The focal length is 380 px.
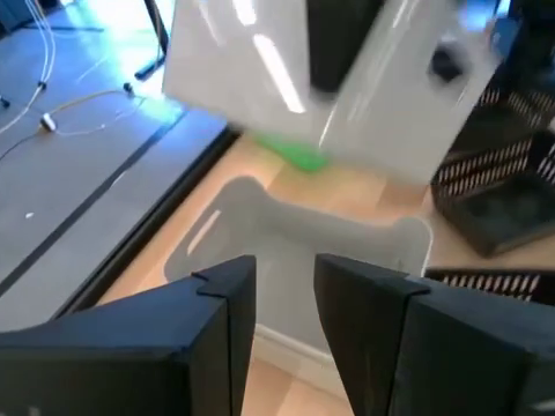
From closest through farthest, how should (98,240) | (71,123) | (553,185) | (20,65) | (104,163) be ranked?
(553,185) → (98,240) → (104,163) → (71,123) → (20,65)

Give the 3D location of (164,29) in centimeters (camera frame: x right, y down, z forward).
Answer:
(-81.4, -128.4, 263.3)

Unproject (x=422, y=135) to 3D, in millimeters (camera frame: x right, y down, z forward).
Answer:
(78, -39, 210)

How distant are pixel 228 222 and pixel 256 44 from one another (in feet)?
0.86

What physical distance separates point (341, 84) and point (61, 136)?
2372 millimetres

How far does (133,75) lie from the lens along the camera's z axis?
2.52 metres

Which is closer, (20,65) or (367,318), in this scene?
(367,318)

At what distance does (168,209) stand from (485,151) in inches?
15.67

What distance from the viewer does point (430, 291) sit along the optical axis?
0.219 feet

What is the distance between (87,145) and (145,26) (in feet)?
5.32

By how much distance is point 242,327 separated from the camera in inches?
3.01

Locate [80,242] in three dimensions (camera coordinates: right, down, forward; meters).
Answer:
(-0.835, 0.144, 1.516)

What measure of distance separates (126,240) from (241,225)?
0.15 m

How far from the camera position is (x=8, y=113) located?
2.39m

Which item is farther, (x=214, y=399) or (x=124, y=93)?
(x=124, y=93)

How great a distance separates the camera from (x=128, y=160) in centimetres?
188.0

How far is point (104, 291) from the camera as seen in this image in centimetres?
43.1

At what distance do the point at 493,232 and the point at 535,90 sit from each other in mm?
254

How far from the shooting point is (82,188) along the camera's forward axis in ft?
5.79

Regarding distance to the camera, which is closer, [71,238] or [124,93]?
[71,238]

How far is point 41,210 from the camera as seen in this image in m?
1.69

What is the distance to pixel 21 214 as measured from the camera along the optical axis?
169.1 centimetres

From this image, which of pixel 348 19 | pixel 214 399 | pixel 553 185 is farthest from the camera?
pixel 553 185
